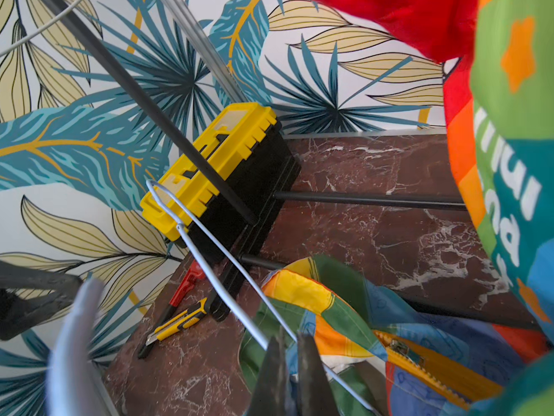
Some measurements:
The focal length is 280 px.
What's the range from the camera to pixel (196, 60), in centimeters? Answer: 78.6 cm.
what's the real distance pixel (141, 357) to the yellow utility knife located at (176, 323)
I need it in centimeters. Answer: 10.7 cm.
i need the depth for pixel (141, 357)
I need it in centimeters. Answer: 63.6 cm.
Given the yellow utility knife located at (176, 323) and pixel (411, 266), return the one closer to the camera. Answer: Pixel (411, 266).
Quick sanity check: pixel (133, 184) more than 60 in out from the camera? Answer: No.
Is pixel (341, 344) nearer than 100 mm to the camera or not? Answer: No.
